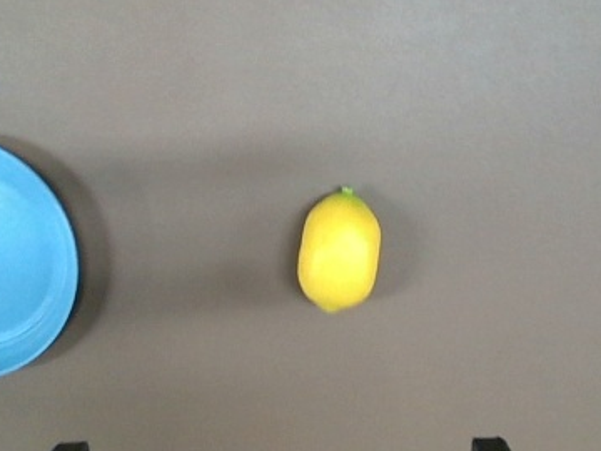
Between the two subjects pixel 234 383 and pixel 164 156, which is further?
pixel 234 383

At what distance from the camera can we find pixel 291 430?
544 mm

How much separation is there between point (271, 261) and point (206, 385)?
0.394 ft

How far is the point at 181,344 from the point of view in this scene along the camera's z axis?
1.756 ft

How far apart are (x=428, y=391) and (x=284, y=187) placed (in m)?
0.20

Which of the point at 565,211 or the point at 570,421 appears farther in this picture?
the point at 570,421

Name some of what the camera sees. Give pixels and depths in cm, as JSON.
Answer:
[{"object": "yellow lemon", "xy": [339, 251], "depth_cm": 44.8}]

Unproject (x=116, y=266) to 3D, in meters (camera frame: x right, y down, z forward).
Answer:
(-0.147, 0.033, 0.525)

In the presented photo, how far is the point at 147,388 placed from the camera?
54.5 cm

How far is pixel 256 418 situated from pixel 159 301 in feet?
0.42

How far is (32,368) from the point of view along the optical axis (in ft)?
1.80

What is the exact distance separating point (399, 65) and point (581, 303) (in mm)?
236

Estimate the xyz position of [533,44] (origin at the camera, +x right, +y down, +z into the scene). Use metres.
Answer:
(0.172, -0.134, 0.467)

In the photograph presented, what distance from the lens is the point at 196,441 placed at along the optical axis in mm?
553

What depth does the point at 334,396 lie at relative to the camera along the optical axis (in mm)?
536

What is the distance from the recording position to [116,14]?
19.07 inches

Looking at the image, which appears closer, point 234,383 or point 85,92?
point 85,92

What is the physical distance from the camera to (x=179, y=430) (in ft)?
1.81
